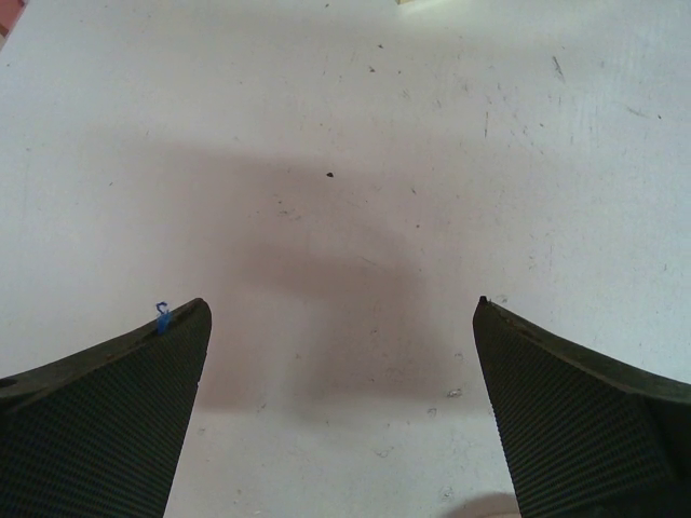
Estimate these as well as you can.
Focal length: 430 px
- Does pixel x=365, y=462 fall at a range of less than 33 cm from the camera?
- yes
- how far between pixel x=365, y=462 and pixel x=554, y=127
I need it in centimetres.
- about 19 cm
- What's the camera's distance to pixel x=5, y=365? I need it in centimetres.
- about 18 cm
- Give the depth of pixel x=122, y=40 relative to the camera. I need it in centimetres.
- about 24 cm
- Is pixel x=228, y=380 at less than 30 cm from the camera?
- yes
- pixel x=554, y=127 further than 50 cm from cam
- no
